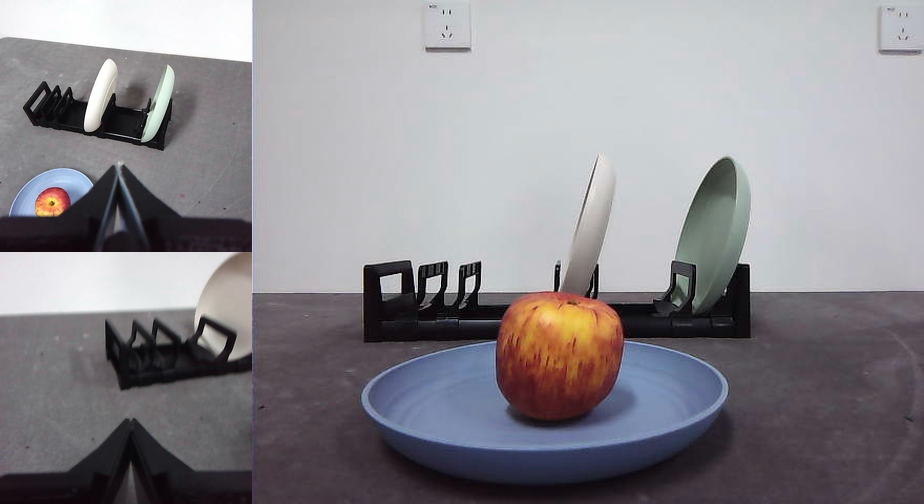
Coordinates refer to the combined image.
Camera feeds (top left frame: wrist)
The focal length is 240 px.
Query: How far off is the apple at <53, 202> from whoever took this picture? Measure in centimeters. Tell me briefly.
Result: Depth: 50.1 cm.
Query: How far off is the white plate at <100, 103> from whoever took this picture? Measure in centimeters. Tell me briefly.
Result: Depth: 53.5 cm.
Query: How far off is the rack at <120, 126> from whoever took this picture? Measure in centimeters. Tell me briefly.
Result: Depth: 67.0 cm.
